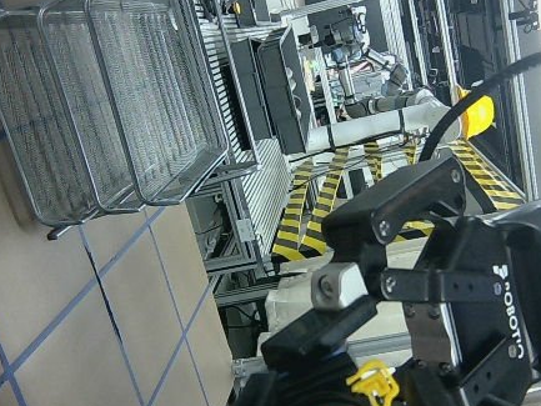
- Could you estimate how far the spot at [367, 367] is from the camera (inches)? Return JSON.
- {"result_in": 7.2}
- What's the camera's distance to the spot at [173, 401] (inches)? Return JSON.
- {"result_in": 41.2}
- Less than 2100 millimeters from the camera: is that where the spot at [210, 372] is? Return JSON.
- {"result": true}
